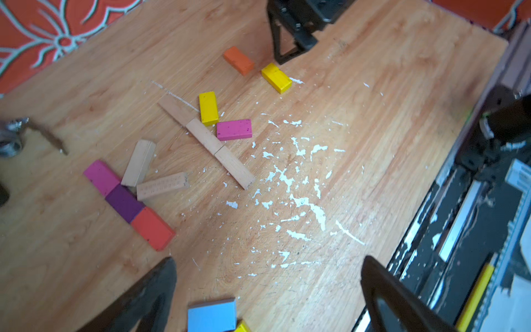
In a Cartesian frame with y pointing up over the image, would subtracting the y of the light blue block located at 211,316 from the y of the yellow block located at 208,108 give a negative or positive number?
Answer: Positive
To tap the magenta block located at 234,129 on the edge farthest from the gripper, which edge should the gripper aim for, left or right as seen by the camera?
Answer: Left
